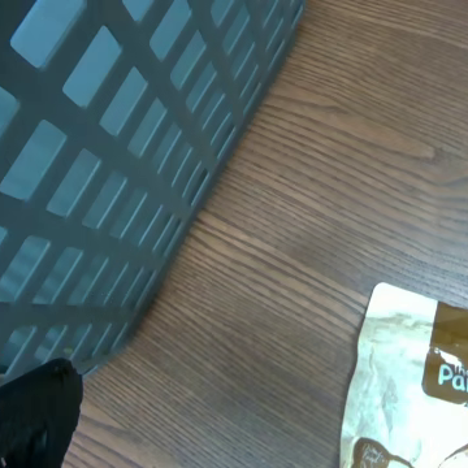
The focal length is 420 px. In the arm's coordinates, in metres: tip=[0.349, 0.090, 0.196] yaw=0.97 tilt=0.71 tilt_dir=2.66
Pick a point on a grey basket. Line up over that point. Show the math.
Grey basket: at (68, 105)
Going straight down, the gripper lands at: (323, 357)
Gap right in the picture ≈ -0.078 m
Gap up in the picture ≈ 0.084 m
Picture right, in the arm's axes = (cos(yaw), sin(yaw)) = (cos(0.97), sin(0.97)) = (0.565, 0.825)
Picture up, in the arm's axes = (-sin(yaw), cos(yaw)) = (-0.825, 0.565)
Move = gap right × picture right + gap up × picture up = -0.078 × (0.565, 0.825) + 0.084 × (-0.825, 0.565) = (-0.113, -0.017) m
Target = tip + move = (0.349, 0.090) + (-0.113, -0.017) = (0.236, 0.073) m
Length of the move = √((-0.113)² + (-0.017)²) = 0.114 m
Lined up already (within 0.02 m)? 0.114 ≥ 0.02, so no
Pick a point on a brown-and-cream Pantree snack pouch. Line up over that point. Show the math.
Brown-and-cream Pantree snack pouch: at (449, 358)
Going straight down, the gripper lands at: (323, 357)
Gap right in the picture ≈ 0.079 m
Gap up in the picture ≈ 0.001 m
Picture right, in the arm's axes = (cos(yaw), sin(yaw)) = (cos(0.97), sin(0.97)) = (0.565, 0.825)
Picture up, in the arm's axes = (-sin(yaw), cos(yaw)) = (-0.825, 0.565)
Move = gap right × picture right + gap up × picture up = 0.079 × (0.565, 0.825) + 0.001 × (-0.825, 0.565) = (0.044, 0.066) m
Target = tip + move = (0.349, 0.090) + (0.044, 0.066) = (0.393, 0.156) m
Length of the move = √(0.044² + 0.066²) = 0.079 m
Lined up already (within 0.02 m)? 0.079 ≥ 0.02, so no
